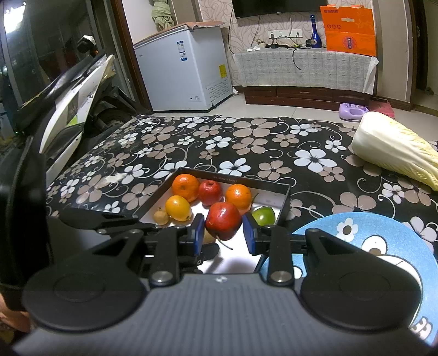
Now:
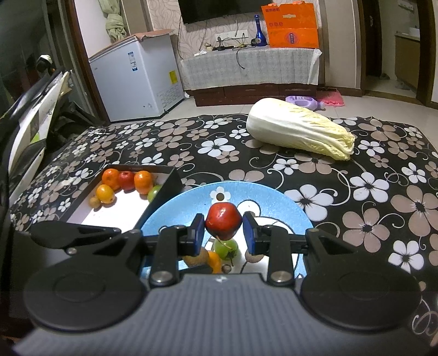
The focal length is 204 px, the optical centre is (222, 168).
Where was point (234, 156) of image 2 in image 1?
[339, 174]
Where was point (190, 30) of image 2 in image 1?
[242, 24]
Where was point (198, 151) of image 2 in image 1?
[295, 162]
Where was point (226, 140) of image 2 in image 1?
[324, 152]
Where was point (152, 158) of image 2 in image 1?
[233, 163]
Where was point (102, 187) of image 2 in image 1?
[175, 199]
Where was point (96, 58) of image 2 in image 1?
[142, 44]
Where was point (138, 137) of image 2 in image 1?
[206, 133]
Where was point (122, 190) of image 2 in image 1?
[200, 204]
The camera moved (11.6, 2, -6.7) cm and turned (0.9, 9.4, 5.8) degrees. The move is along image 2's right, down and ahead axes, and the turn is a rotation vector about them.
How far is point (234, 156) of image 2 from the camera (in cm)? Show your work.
In image 1: (339, 174)
Lens distortion: too large to triangulate
Depth ≈ 38.2 cm
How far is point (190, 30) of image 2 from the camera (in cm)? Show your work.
In image 1: (242, 24)
Lens distortion: too large to triangulate
Depth ≈ 182.5 cm
